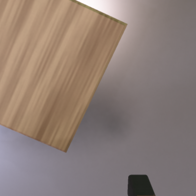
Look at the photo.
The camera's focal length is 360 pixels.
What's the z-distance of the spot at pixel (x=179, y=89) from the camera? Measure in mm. 172 millimetres
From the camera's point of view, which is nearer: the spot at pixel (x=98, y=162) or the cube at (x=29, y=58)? The cube at (x=29, y=58)
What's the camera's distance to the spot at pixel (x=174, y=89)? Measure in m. 0.172 metres
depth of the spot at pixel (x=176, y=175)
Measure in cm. 18.3 centimetres
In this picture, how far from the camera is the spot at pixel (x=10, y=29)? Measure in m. 0.113 metres
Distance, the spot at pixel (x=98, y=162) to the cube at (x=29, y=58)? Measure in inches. 3.2 inches
